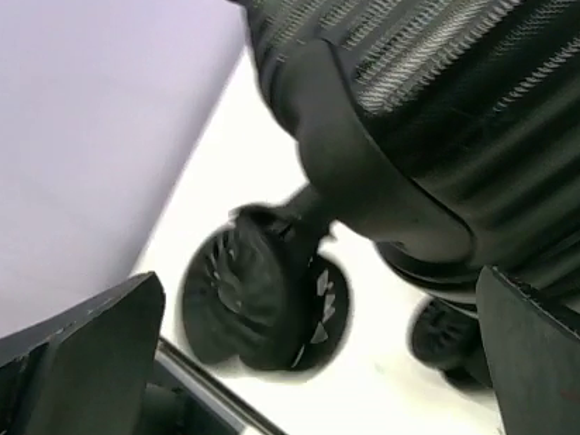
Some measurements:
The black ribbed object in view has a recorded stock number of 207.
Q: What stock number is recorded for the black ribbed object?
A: Stock number 207
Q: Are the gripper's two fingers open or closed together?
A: The two fingers are open, with a wide gap between them.
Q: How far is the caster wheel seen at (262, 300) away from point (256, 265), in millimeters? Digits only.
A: 14
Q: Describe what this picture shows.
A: A close view between two dark gripper fingers shows a black ribbed object with black caster wheels against a bright white surface.
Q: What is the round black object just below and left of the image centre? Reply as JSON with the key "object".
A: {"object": "caster wheel"}
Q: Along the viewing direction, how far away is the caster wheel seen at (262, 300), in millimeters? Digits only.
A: 215
